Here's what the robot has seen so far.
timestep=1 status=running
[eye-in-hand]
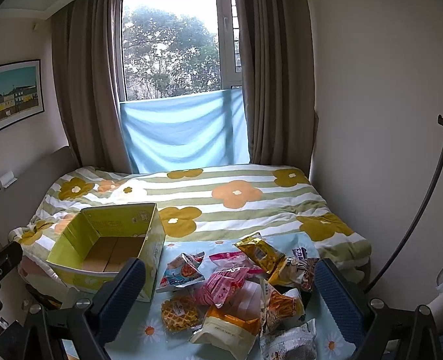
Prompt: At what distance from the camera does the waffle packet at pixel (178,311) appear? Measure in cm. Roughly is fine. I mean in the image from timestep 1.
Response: 34 cm

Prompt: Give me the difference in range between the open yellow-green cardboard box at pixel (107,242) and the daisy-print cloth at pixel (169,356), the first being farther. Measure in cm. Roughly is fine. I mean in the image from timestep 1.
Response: 30 cm

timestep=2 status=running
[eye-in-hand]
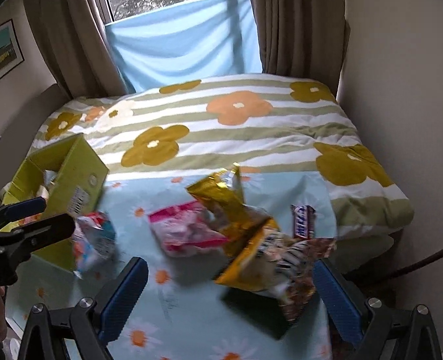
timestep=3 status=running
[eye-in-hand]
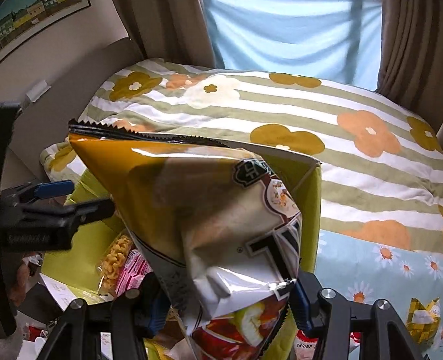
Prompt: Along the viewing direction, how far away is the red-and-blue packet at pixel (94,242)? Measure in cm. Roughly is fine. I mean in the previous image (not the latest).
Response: 24 cm

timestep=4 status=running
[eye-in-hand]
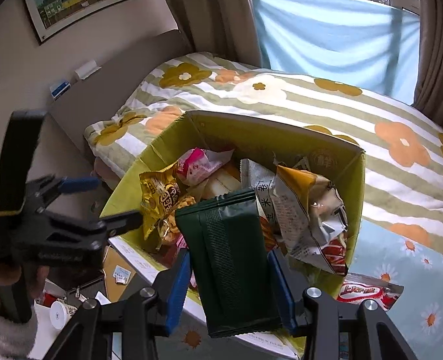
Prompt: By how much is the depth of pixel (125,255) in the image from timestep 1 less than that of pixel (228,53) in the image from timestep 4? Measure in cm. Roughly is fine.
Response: 77 cm

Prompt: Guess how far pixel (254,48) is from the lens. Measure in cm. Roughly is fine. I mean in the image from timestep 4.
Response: 115 cm

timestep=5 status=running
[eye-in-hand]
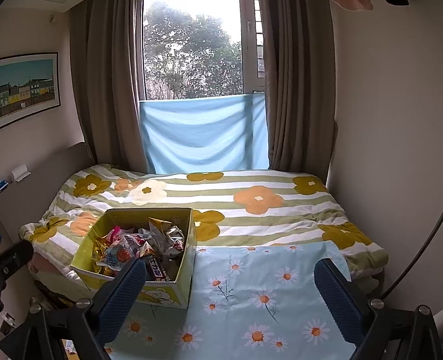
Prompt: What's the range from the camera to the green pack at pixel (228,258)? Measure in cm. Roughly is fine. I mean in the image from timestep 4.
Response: 11 cm

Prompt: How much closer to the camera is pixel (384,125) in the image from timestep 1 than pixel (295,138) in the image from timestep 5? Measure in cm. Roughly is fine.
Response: 84 cm

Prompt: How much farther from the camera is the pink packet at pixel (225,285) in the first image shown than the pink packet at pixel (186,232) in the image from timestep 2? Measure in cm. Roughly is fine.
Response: 11 cm

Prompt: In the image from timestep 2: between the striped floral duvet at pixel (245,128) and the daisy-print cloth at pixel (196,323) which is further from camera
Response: the striped floral duvet

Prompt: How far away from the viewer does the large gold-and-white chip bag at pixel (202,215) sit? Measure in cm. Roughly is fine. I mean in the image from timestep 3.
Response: 7 cm

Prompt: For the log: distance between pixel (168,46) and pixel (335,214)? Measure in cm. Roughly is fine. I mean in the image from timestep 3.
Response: 142 cm

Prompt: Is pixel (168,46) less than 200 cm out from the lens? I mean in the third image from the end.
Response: yes

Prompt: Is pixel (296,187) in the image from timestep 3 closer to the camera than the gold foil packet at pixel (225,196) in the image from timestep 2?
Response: yes

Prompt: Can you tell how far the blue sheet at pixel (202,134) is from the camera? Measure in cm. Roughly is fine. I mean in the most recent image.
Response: 163 cm

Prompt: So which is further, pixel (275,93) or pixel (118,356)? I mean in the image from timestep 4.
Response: pixel (275,93)

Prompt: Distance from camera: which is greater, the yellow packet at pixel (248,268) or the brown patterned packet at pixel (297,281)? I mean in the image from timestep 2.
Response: the yellow packet

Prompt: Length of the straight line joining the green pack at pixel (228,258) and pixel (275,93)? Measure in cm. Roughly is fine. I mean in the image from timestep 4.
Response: 92 cm

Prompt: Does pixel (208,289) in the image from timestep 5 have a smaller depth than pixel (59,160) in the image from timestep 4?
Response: yes

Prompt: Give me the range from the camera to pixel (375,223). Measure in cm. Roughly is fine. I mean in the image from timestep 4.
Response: 40 cm

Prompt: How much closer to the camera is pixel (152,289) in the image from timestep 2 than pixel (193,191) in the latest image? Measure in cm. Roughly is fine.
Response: 101 cm

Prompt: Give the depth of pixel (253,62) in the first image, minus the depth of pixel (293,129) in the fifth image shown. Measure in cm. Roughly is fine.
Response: -19 cm

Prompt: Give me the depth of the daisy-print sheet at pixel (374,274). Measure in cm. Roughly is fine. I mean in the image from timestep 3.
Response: 20 cm

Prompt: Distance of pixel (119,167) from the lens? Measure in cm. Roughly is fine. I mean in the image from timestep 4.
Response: 71 cm

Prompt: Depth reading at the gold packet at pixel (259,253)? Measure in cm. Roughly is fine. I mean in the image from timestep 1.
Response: 46 cm

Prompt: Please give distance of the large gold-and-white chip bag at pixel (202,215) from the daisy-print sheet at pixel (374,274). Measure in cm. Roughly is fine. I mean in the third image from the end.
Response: 29 cm

